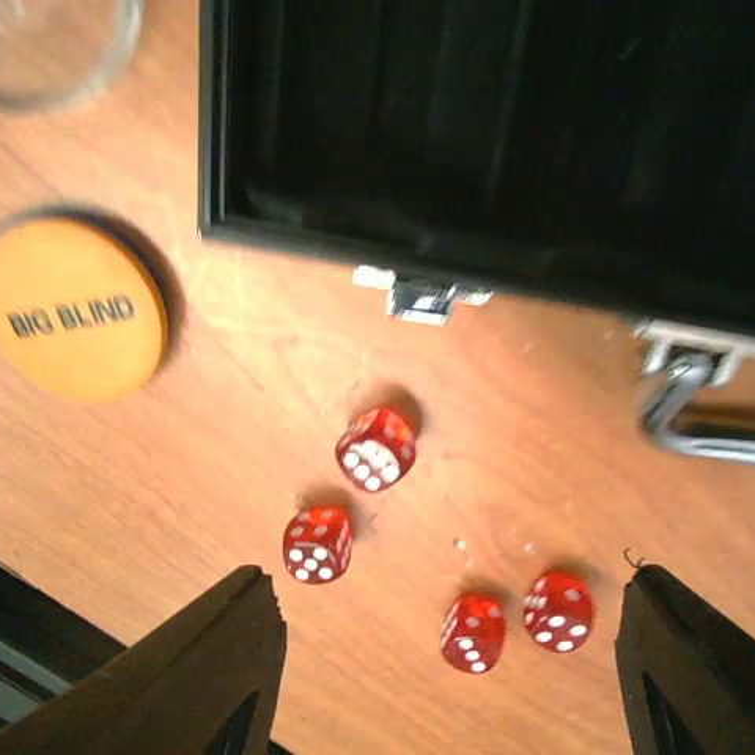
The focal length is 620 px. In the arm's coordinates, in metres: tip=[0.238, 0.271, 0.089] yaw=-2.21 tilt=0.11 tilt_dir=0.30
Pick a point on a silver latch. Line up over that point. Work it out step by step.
Silver latch: at (417, 299)
Going straight down, the gripper lands at: (474, 400)
Error right in the picture ≈ -0.010 m
Error up in the picture ≈ 0.035 m
Picture right, in the arm's axes = (cos(yaw), sin(yaw)) = (cos(-2.21), sin(-2.21)) = (-0.597, -0.803)
Picture up, in the arm's axes = (-sin(yaw), cos(yaw)) = (0.803, -0.597)
Move = error right × picture right + error up × picture up = -0.010 × (-0.597, -0.803) + 0.035 × (0.803, -0.597) = (0.034, -0.013) m
Target = tip + move = (0.238, 0.271) + (0.034, -0.013) = (0.272, 0.258) m
Distance to move = √(0.034² + (-0.013)²) = 0.036 m
Already lined up (within 0.02 m)? 0.036 ≥ 0.02, so no
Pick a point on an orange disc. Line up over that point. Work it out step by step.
Orange disc: at (71, 305)
Going straight down, the gripper lands at: (474, 400)
Error right in the picture ≈ -0.100 m
Error up in the picture ≈ 0.026 m
Picture right, in the arm's axes = (cos(yaw), sin(yaw)) = (cos(-2.21), sin(-2.21)) = (-0.597, -0.803)
Picture up, in the arm's axes = (-sin(yaw), cos(yaw)) = (0.803, -0.597)
Move = error right × picture right + error up × picture up = -0.100 × (-0.597, -0.803) + 0.026 × (0.803, -0.597) = (0.081, 0.065) m
Target = tip + move = (0.238, 0.271) + (0.081, 0.065) = (0.319, 0.336) m
Distance to move = √(0.081² + 0.065²) = 0.104 m
Already lined up (within 0.02 m)? 0.104 ≥ 0.02, so no
